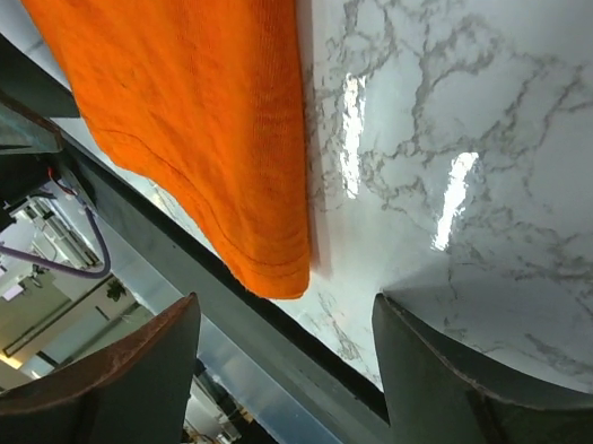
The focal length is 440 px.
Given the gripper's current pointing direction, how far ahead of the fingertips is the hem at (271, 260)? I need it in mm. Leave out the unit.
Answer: 10
